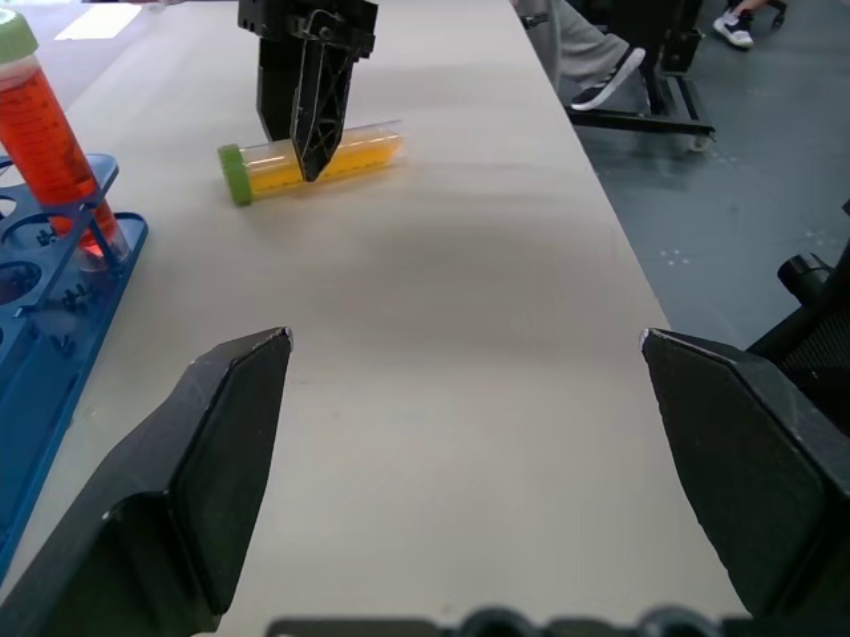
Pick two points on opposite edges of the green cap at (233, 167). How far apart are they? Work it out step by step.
Real size ≈ 3.4 cm
Opposite edges: (227, 146), (244, 203)
Size in pixels = sqrt((244 - 227)^2 + (203 - 146)^2) = 59 px
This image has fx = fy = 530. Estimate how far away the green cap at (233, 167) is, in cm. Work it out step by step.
Depth = focal length * real size / size in pixels = 530 * 3.4 / 59 = 30.5 cm
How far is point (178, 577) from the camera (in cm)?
6.3
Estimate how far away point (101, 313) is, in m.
0.250
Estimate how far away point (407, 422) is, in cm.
21.3
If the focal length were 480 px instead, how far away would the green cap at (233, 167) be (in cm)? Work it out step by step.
Depth = focal length * real size / size in pixels = 480 * 3.4 / 59 = 27.7 cm
